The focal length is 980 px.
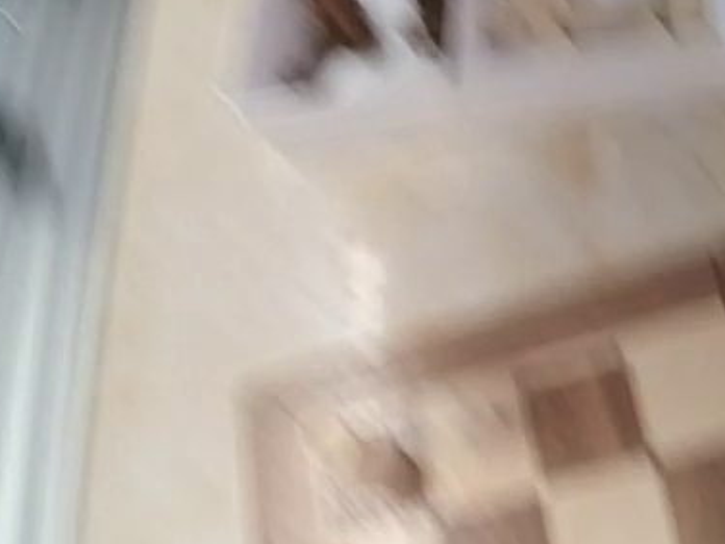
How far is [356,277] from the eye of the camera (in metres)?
0.33

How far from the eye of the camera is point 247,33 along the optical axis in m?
0.34

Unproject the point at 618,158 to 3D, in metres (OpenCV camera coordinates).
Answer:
(0.082, -0.036, 0.306)

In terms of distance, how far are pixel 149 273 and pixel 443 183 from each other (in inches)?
4.65

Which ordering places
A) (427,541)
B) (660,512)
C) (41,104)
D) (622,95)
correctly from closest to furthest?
(660,512)
(427,541)
(622,95)
(41,104)

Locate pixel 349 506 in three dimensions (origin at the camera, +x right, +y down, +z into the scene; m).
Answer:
(-0.004, 0.065, 0.269)

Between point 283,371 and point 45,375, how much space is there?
0.10 m

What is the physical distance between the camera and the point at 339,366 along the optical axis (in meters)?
0.32

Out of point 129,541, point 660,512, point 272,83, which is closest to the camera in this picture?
point 660,512

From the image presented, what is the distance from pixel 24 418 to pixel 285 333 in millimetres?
114

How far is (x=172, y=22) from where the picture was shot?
0.42 meters

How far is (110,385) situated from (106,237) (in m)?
0.06

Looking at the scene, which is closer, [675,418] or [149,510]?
[675,418]

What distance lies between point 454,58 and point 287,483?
158 millimetres

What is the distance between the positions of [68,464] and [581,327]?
195 millimetres

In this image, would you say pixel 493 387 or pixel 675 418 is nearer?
pixel 675 418

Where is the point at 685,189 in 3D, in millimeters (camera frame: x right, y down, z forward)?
(99, -25, 292)

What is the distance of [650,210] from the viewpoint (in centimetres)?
29.4

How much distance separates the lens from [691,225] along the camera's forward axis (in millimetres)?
287

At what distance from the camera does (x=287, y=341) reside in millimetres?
329

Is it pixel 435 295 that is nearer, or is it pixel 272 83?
pixel 435 295

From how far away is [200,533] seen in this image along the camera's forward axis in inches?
12.34

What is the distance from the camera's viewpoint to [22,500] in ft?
1.14
